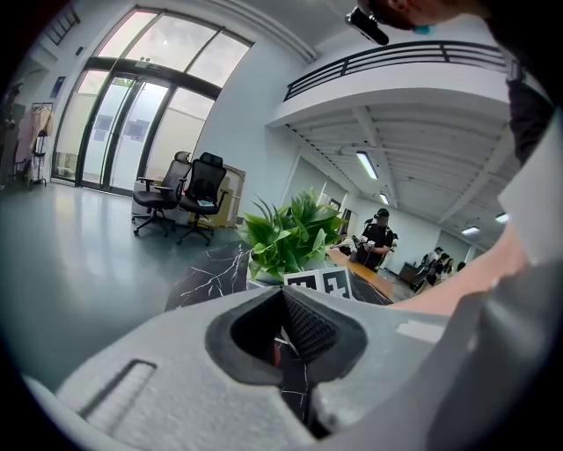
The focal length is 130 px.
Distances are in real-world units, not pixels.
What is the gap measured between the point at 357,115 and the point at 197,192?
2.537 meters

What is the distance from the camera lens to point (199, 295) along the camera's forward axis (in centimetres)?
24.0

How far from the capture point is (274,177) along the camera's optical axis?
10.699ft

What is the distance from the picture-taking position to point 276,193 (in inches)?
137.39

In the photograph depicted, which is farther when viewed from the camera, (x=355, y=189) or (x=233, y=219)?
(x=355, y=189)

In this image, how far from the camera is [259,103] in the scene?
229.6cm

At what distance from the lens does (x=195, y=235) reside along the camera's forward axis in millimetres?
1874

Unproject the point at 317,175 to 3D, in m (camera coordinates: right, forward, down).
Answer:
(1.183, 4.200, -1.593)

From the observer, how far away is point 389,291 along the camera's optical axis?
4.010ft

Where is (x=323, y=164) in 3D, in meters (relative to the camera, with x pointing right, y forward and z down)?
(1.345, 3.974, -1.914)

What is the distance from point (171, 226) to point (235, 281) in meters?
2.082

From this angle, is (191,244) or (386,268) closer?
(191,244)

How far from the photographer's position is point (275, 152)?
9.896 feet

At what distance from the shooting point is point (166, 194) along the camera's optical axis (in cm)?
140.4

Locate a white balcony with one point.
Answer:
[404,62]

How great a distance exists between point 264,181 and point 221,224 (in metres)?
1.446

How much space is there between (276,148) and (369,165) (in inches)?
84.43

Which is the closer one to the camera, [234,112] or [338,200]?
[234,112]
